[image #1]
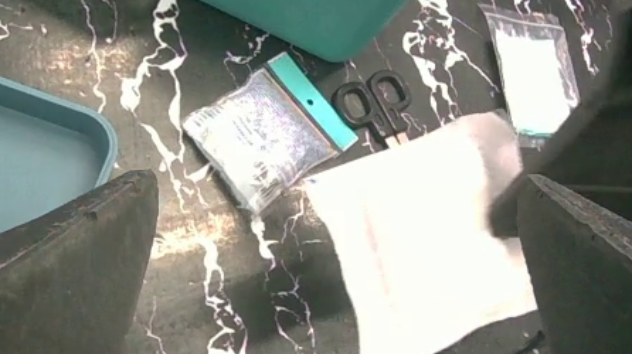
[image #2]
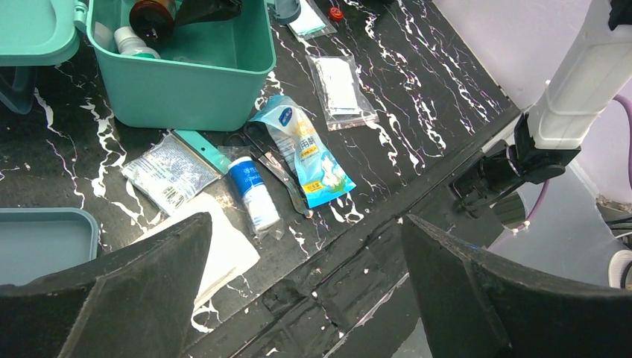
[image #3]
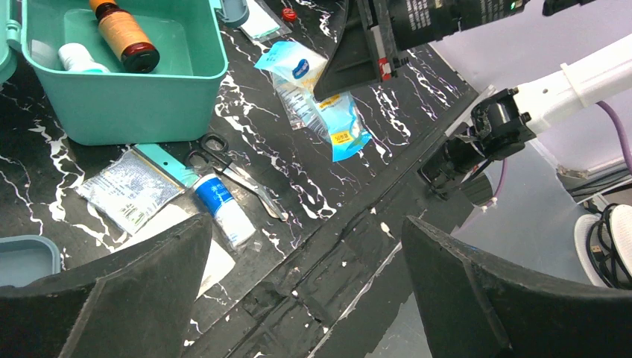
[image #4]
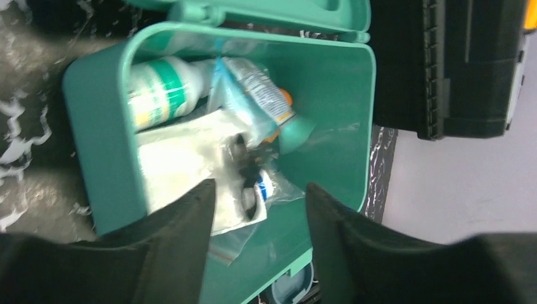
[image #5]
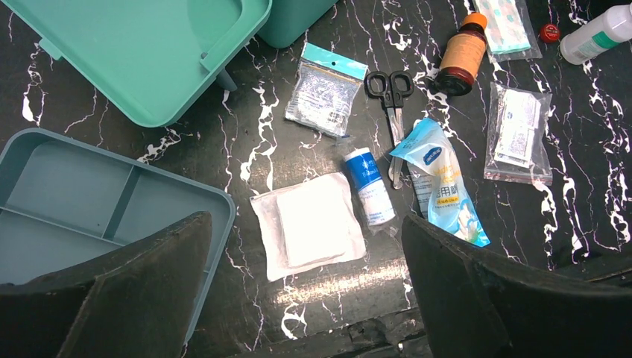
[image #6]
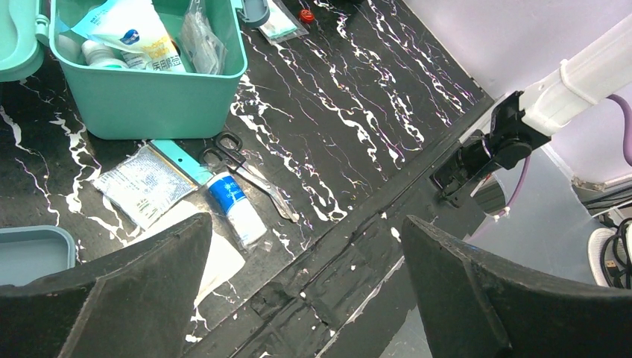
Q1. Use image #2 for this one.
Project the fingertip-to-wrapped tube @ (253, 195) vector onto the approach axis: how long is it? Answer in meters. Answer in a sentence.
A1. Depth-wise, along the approach, the wrapped tube @ (253, 195) lies in front of the fingers by 0.137 m.

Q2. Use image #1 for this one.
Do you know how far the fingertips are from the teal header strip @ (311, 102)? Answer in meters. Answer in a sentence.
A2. From the end effector fingertips to the teal header strip @ (311, 102) it is 0.271 m.

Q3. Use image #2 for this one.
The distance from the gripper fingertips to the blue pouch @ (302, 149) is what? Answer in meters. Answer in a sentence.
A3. From the fingertips, the distance to the blue pouch @ (302, 149) comes to 0.257 m.

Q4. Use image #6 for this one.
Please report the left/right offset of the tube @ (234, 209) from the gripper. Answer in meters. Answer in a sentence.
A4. I need to move sideways to line up with the tube @ (234, 209), and the move is 0.081 m left.

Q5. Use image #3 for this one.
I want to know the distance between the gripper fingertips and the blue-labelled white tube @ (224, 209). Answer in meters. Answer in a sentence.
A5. The blue-labelled white tube @ (224, 209) sits 0.225 m from the gripper's fingertips.

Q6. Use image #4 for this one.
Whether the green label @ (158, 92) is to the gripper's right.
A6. No.

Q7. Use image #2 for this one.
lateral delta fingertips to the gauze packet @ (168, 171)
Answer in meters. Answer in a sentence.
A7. The side-to-side move that centers the gripper on the gauze packet @ (168, 171) is 0.150 m left.

